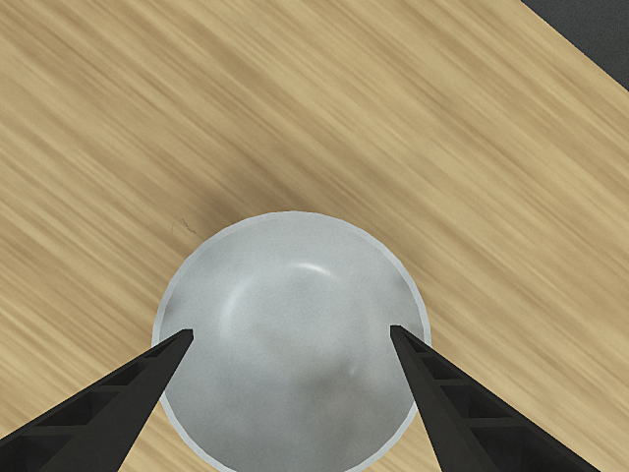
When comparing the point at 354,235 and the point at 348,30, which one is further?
the point at 348,30

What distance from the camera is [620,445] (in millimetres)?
187

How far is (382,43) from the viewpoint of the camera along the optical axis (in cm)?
18.0

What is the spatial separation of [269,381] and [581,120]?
0.213 metres

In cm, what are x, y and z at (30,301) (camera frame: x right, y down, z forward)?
(-14.5, 3.4, 17.8)

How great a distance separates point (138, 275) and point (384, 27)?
182 millimetres

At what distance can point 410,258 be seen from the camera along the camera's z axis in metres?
0.182

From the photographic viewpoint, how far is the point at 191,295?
0.157m

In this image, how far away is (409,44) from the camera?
181mm

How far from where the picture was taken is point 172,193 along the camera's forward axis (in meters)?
0.179

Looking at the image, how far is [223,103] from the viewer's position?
179 mm

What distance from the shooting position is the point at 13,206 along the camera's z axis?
0.580 feet

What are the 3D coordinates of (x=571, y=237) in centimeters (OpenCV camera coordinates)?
(13.7, 0.1, 18.5)

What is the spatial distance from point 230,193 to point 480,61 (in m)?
0.148

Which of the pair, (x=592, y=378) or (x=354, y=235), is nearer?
(x=354, y=235)

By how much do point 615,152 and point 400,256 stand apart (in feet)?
0.419
